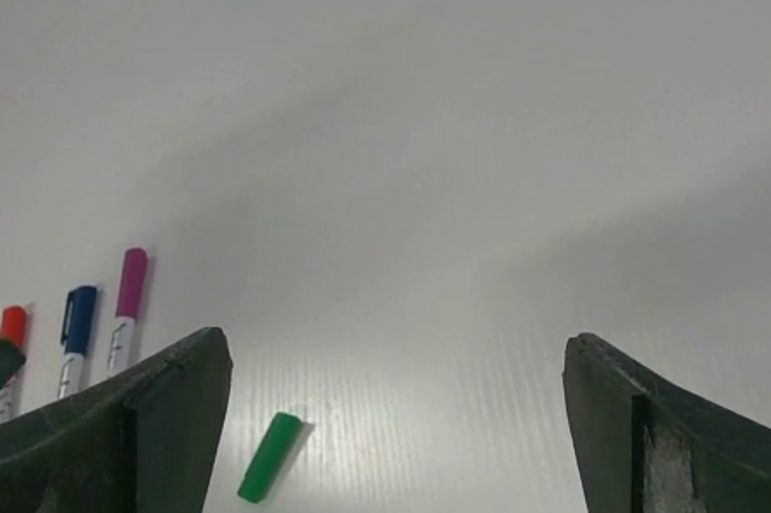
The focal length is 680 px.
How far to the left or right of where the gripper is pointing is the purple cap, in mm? left 159 millimeters
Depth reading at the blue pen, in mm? about 378 millimeters
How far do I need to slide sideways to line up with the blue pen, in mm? left 191 millimeters
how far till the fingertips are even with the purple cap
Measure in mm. about 136 millimeters
